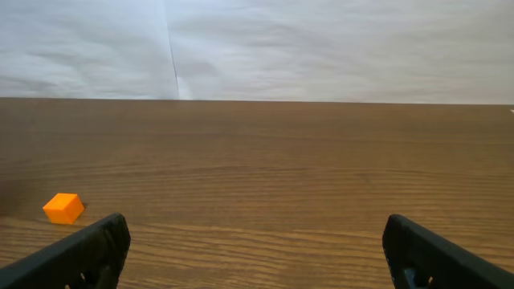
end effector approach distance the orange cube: 6.4 in
